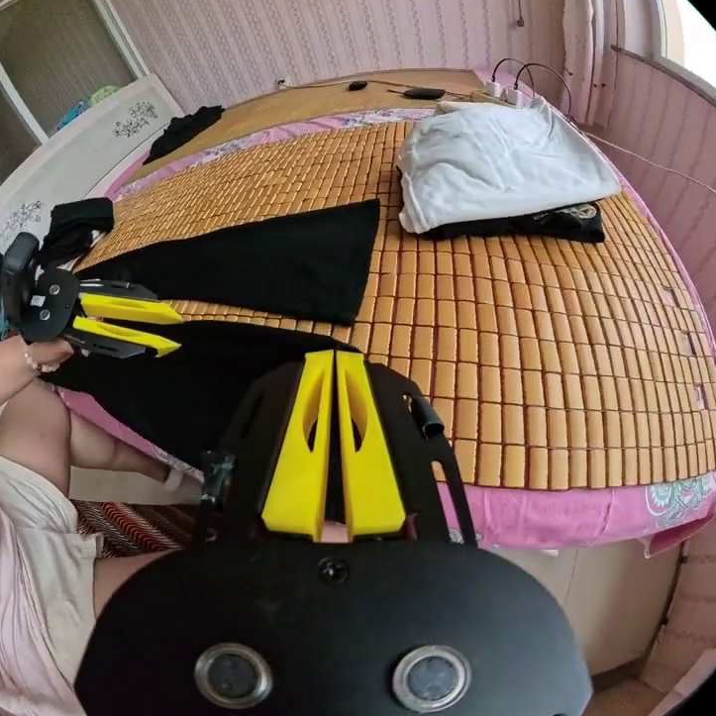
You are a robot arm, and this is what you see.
depth from camera for the surface at (155,201)
[A] 1.263 m
[B] 0.316 m
[C] 0.632 m
[D] 2.523 m
Answer: C
depth from camera for the surface at (172,238)
[A] 0.715 m
[B] 0.488 m
Answer: B
depth from camera for the surface at (281,217)
[A] 0.410 m
[B] 0.253 m
Answer: A
depth from camera for the surface at (579,387)
[A] 0.221 m
[B] 0.118 m
[C] 0.413 m
Answer: A
depth from camera for the surface at (514,245)
[A] 0.194 m
[B] 0.122 m
[C] 0.308 m
Answer: C
depth from camera for the surface at (435,262)
[A] 1.272 m
[B] 0.630 m
[C] 0.312 m
Answer: C
Estimate the distance that separates the surface at (172,238) and the surface at (514,245).
[A] 0.392 m
[B] 0.638 m
Answer: B
Please tell me the depth of the surface at (475,468) as seen from the camera.
[A] 0.209 m
[B] 0.364 m
Answer: A
